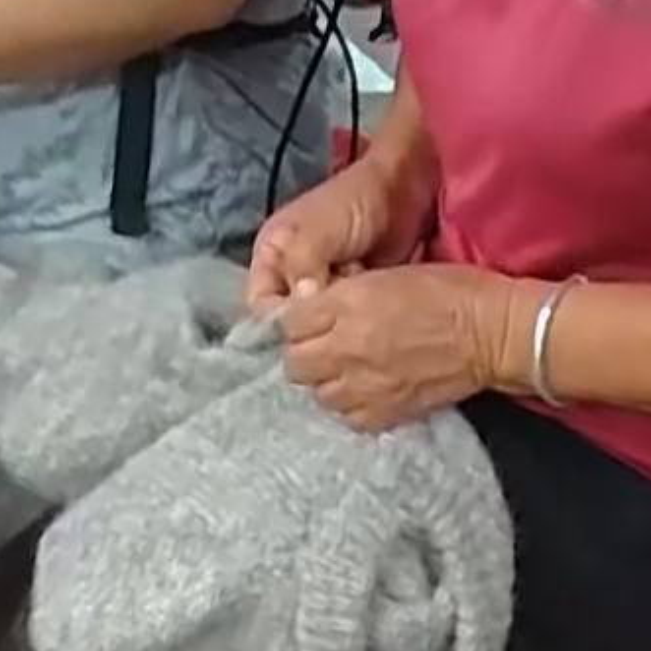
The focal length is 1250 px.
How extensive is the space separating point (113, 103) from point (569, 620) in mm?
447

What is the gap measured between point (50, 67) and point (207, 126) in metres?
0.11

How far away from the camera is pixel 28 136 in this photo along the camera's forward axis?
2.821 feet

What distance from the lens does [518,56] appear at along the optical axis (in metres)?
0.55

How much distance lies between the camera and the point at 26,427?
73.5 centimetres

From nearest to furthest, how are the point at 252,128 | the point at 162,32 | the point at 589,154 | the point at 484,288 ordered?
the point at 589,154
the point at 484,288
the point at 162,32
the point at 252,128

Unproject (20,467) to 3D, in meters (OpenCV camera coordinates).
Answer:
(-0.174, 0.082, 0.729)

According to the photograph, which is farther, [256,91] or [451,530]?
[256,91]

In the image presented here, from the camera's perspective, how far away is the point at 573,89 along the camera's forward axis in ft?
1.73

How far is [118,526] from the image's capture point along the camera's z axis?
24.84 inches

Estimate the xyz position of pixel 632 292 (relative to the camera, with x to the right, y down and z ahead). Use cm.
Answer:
(13.9, -1.5, 55.8)

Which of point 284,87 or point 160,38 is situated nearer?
point 160,38

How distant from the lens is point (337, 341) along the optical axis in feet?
1.97

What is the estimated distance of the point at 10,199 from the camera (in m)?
0.88

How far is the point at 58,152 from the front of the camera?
2.837 feet

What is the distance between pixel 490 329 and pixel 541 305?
0.091ft

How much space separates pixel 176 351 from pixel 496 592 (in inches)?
9.42

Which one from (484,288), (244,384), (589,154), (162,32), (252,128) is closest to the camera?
(589,154)

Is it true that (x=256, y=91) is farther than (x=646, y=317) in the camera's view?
Yes

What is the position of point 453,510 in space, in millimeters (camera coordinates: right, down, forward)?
(61, 88, 591)

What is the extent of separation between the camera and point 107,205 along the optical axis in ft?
2.85

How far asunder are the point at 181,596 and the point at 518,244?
0.23 m

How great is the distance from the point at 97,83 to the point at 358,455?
351 millimetres
